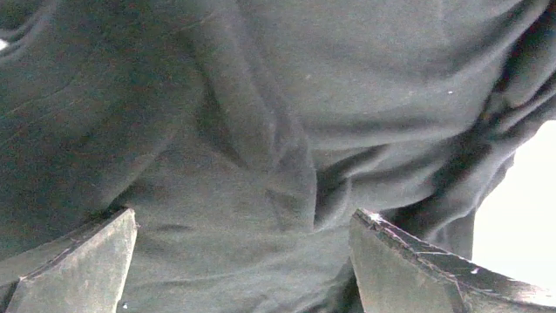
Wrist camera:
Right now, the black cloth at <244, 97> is 1.9 inches from the gripper tips.
